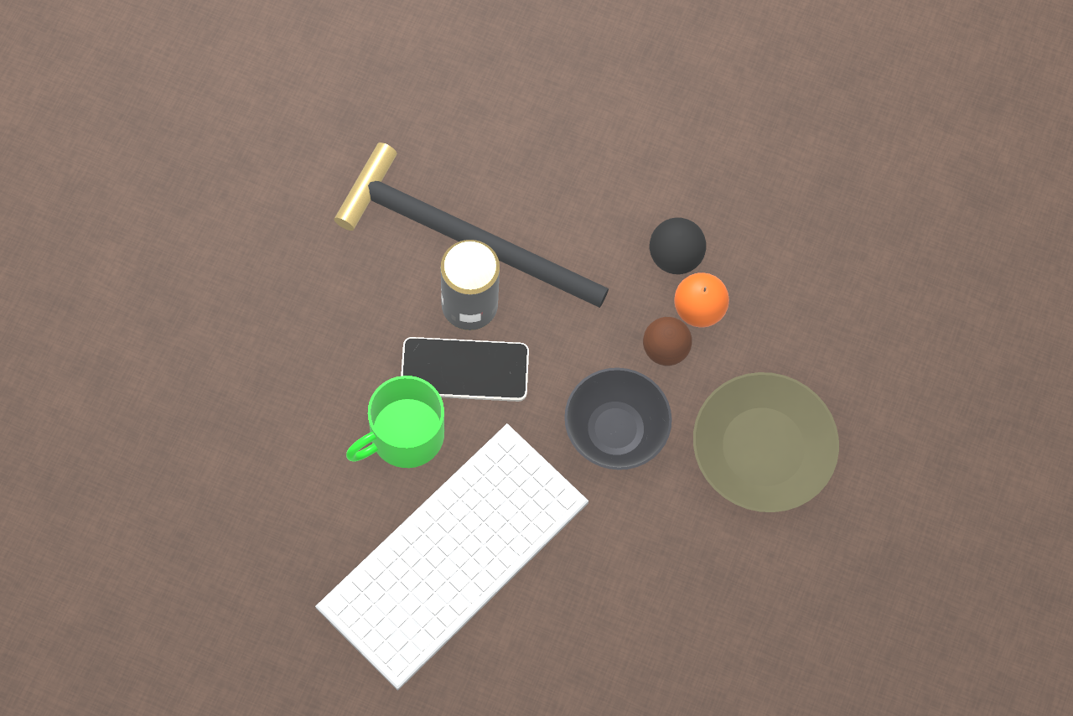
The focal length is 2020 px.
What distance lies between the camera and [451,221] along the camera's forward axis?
2.384 meters

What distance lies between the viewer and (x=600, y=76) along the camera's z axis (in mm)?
2485

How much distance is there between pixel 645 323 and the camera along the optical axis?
237.7 cm

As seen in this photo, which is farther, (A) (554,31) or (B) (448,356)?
(A) (554,31)

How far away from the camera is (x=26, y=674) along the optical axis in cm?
221.1

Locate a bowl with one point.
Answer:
[618,418]

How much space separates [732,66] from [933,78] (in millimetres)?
249

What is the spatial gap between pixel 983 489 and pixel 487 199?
67.2cm

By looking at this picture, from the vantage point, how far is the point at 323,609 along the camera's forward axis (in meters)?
2.233

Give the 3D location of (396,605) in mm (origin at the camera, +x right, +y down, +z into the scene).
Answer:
(-155, 273, 2234)

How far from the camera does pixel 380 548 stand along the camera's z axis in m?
2.258

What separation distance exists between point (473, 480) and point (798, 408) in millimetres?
385

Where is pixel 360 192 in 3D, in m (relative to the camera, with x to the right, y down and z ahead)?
(-0.208, -0.196, 2.392)

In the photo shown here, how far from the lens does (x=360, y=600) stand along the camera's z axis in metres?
2.234

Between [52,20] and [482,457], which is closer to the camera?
[482,457]

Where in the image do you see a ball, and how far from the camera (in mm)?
(677, 246), 2342 mm

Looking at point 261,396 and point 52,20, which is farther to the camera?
point 52,20

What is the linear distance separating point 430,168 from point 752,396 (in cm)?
47.5

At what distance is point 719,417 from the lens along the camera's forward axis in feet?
7.641
